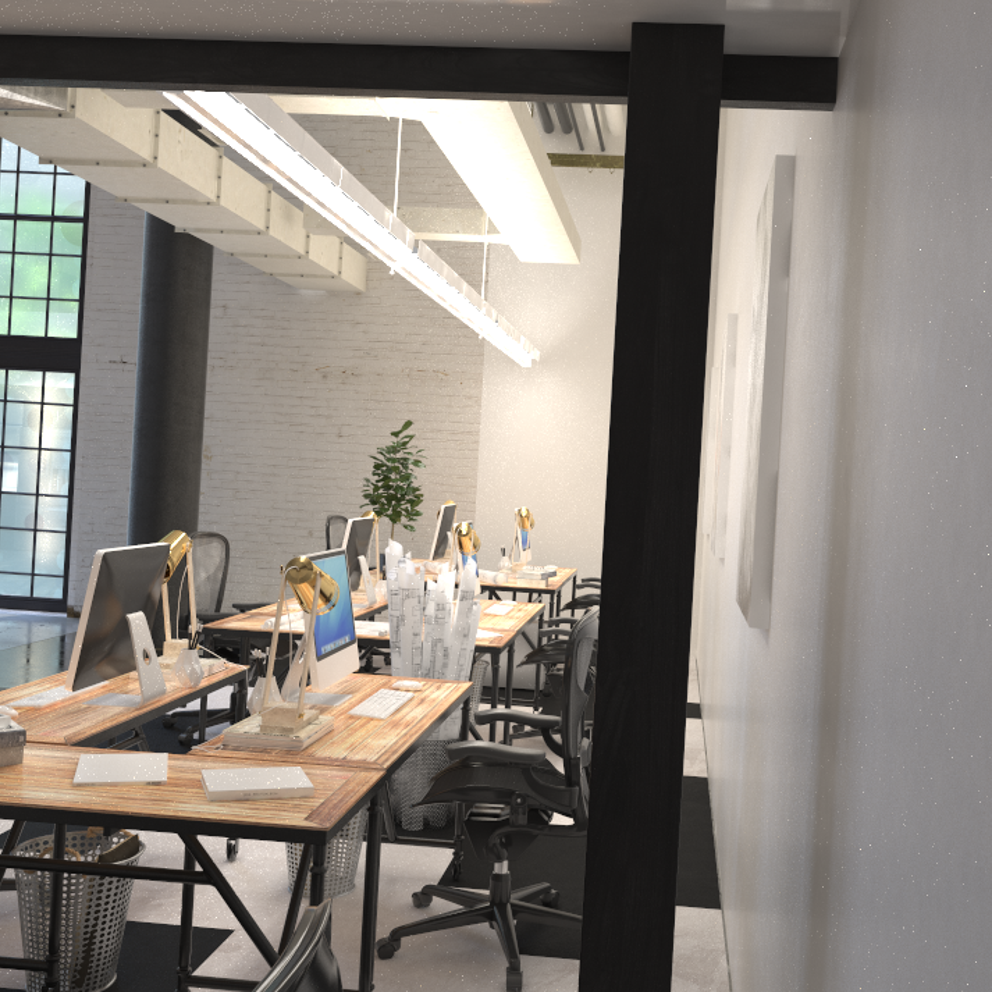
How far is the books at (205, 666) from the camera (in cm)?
435.2
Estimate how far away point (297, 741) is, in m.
3.434
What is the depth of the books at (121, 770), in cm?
297.2
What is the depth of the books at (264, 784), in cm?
290.2
